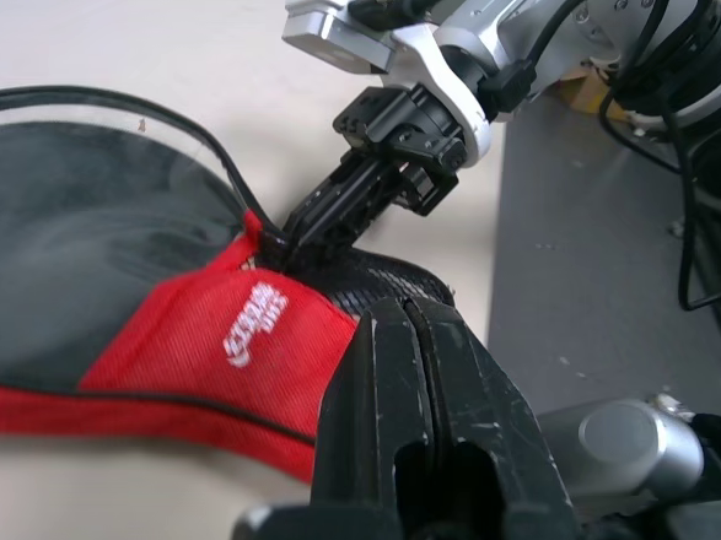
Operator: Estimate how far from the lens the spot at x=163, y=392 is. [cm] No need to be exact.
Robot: Around 17 centimeters
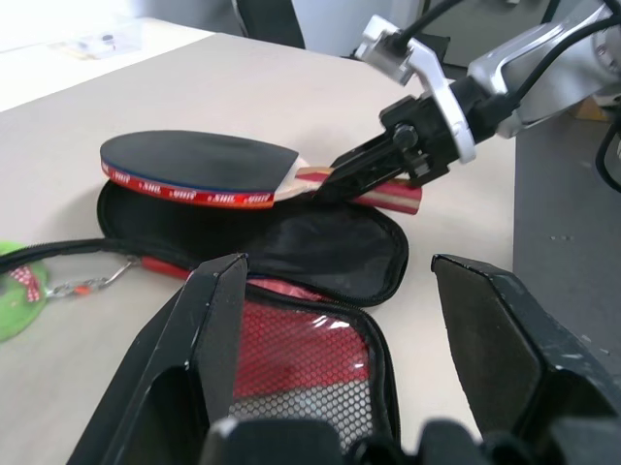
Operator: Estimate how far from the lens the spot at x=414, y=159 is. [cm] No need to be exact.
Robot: Around 27 centimeters
